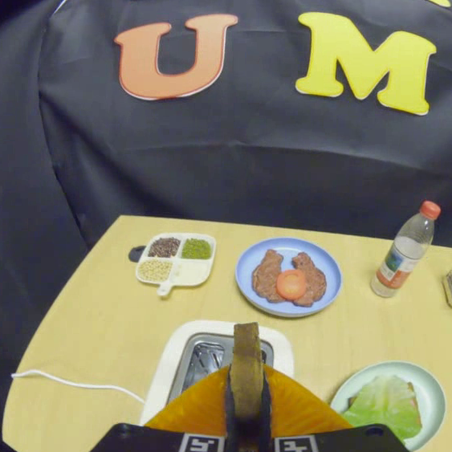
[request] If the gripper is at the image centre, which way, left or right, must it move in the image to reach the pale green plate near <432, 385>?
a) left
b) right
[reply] b)
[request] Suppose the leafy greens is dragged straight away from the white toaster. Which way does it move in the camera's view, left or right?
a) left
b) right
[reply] b)
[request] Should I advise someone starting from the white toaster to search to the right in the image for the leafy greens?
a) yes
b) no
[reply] a)
